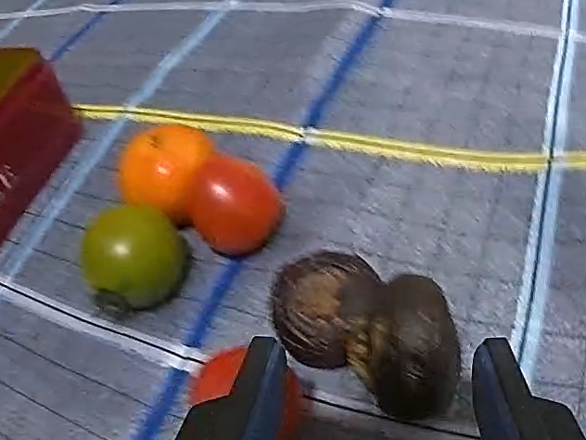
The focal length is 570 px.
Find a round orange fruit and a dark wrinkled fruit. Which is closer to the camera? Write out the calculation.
Round orange fruit: at (161, 160), depth ≈ 19.9 cm
Dark wrinkled fruit: at (404, 353), depth ≈ 13.5 cm
Comparison: 13.5 < 19.9
Answer: dark wrinkled fruit
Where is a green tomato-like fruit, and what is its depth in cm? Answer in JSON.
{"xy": [136, 256], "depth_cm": 17.2}
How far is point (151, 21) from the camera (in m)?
0.336
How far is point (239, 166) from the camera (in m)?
0.193
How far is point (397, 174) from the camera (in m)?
0.222
